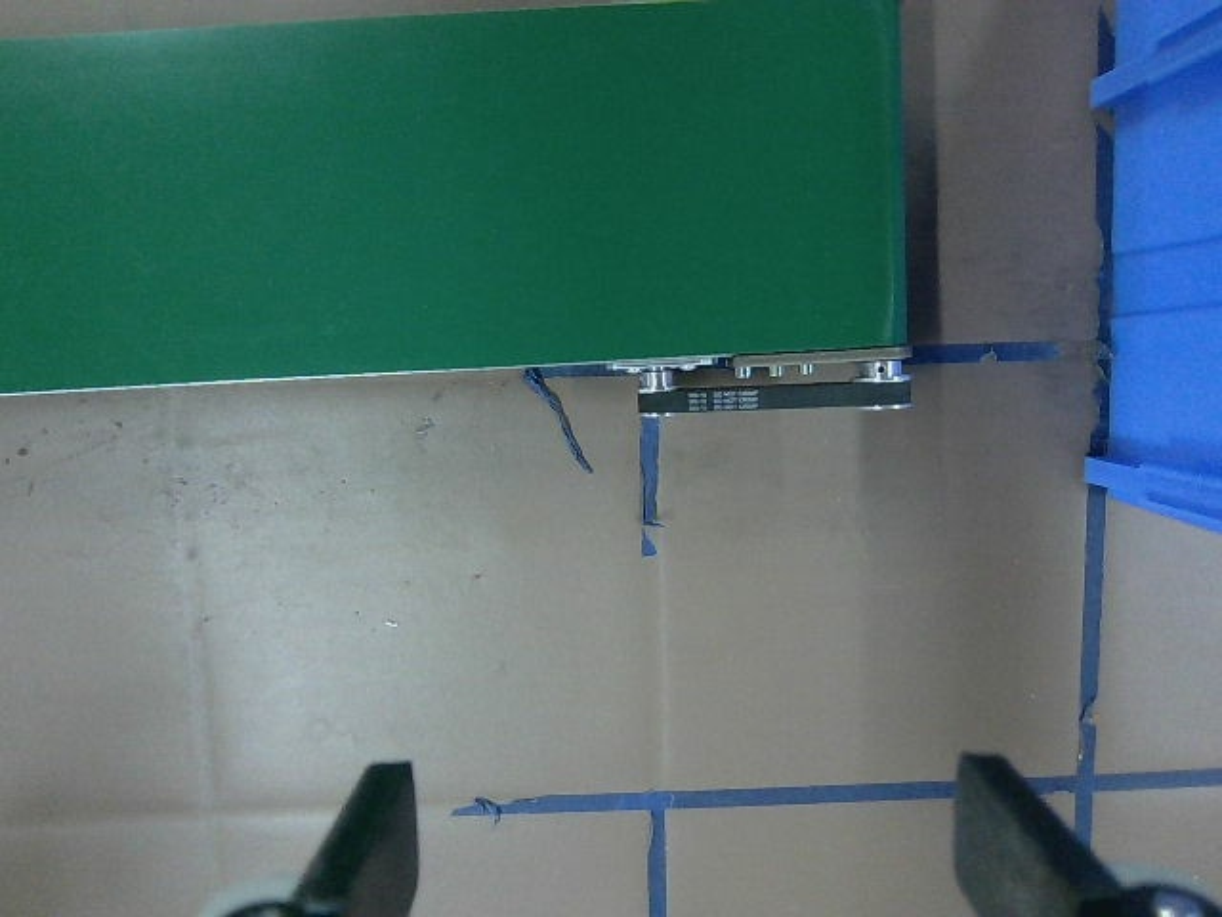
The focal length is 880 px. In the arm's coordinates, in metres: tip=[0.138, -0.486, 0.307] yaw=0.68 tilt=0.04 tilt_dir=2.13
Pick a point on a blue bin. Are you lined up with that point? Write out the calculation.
Blue bin: at (1159, 467)
Where the gripper would land: (637, 536)
Gap right in the image ≈ 0.239 m
Gap up in the image ≈ 0.037 m
Image right, in the arm's axes = (cos(yaw), sin(yaw)) = (cos(0.68), sin(0.68)) = (0.778, 0.629)
Image up, in the arm's axes = (-sin(yaw), cos(yaw)) = (-0.629, 0.778)
Move = gap right · image right + gap up · image up = 0.239 · (0.778, 0.629) + 0.037 · (-0.629, 0.778) = (0.163, 0.179) m
Goal = tip + move = (0.138, -0.486) + (0.163, 0.179) = (0.301, -0.307) m
Distance to move = √(0.163² + 0.179²) = 0.242 m
Lined up (within 0.02 m)? 0.242 ≥ 0.02, so no
